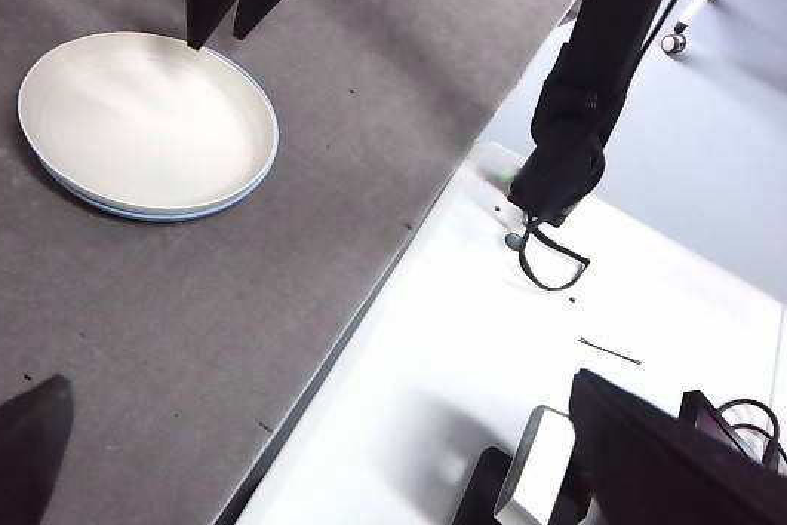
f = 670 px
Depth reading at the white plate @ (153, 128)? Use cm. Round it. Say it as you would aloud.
fifty-seven centimetres
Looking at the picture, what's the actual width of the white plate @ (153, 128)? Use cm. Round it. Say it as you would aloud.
twenty centimetres
